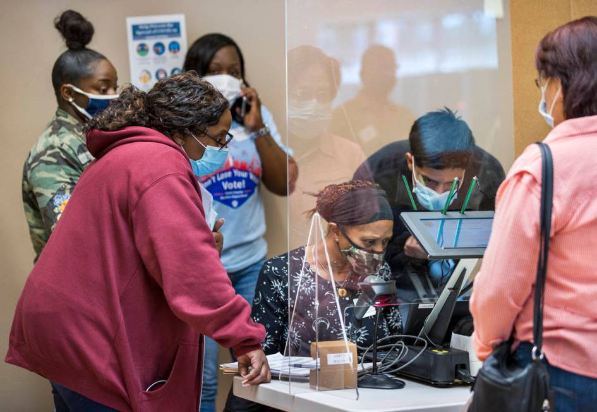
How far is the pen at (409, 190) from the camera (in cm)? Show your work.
Opposite edges: (403, 174), (415, 211)
Actual size across the line of sight ~ 11.7 cm
Apparent size = sqrt((415 - 403)**2 + (211 - 174)**2) = 39 px
Focal length ~ 1330 px
Depth = focal length * actual size / apparent size = 1330 * 11.7 / 39 = 399.0 cm
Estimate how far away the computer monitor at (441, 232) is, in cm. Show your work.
Opposite edges: (399, 217), (493, 215)
Actual size across the line of sight ~ 27.9 cm
Apparent size = sqrt((493 - 399)**2 + (217 - 215)**2) = 94 px
Depth = focal length * actual size / apparent size = 1330 * 27.9 / 94 = 394.8 cm
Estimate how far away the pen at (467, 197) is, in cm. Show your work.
Opposite edges: (476, 177), (460, 213)
Actual size across the line of sight ~ 12.1 cm
Apparent size = sqrt((476 - 460)**2 + (213 - 177)**2) = 39 px
Depth = focal length * actual size / apparent size = 1330 * 12.1 / 39 = 412.6 cm
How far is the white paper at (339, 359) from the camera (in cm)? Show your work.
Opposite edges: (326, 359), (352, 358)
Actual size across the line of sight ~ 7.1 cm
Apparent size = sqrt((352 - 326)**2 + (359 - 358)**2) = 26 px
Depth = focal length * actual size / apparent size = 1330 * 7.1 / 26 = 363.2 cm
